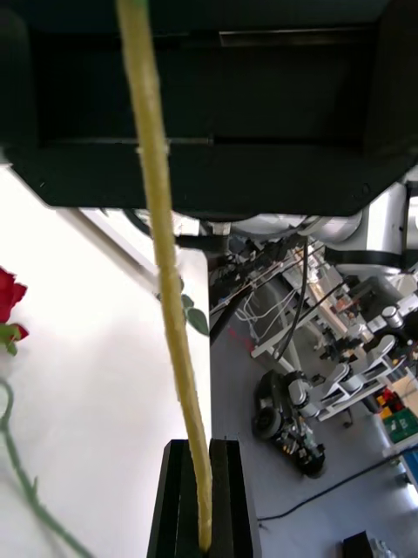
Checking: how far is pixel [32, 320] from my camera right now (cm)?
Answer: It's about 40 cm away.
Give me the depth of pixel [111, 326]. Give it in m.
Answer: It's about 0.50 m away.
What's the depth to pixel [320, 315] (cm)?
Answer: 268 cm from the camera.
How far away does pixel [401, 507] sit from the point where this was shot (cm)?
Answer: 325 cm, roughly.
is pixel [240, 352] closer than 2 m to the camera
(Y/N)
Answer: N.
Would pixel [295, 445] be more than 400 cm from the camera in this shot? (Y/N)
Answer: N.
